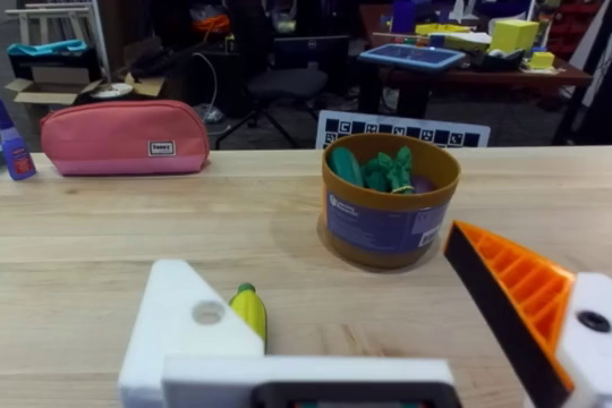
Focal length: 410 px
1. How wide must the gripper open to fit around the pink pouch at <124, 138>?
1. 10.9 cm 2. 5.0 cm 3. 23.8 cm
1
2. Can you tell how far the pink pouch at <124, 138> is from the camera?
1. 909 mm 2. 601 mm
2
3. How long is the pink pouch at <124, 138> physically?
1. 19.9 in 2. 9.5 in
2
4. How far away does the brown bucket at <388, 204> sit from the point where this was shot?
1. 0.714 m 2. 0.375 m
2
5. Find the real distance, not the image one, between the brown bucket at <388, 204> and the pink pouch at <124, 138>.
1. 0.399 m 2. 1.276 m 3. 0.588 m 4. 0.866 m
1
